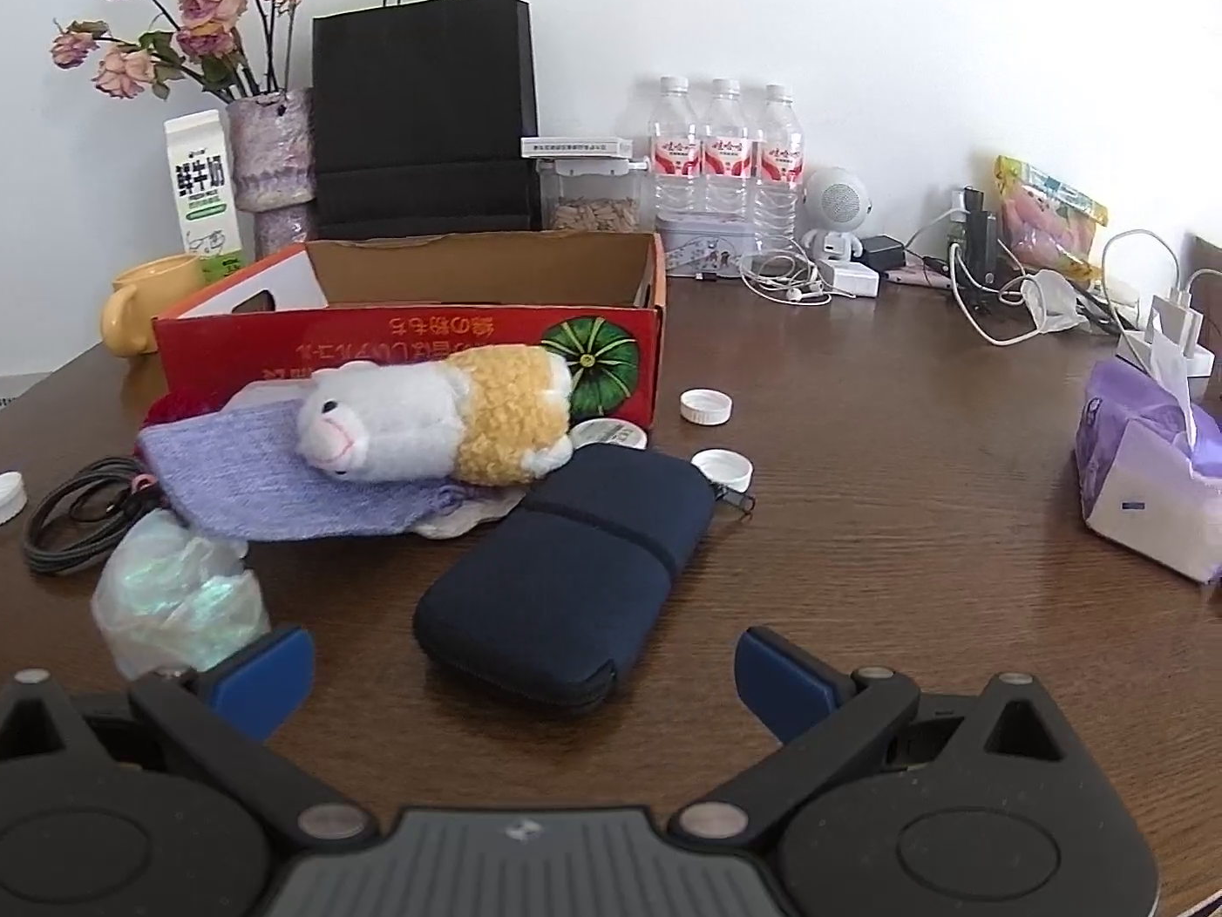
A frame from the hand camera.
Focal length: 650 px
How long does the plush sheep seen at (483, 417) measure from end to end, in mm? 113 millimeters
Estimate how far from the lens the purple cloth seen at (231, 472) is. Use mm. 252 millimeters
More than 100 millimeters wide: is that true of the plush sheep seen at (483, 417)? no
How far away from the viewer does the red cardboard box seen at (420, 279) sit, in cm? 56.1 centimeters
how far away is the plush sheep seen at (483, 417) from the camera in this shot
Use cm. 25.5 centimeters
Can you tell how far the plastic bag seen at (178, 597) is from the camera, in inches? 7.1 inches
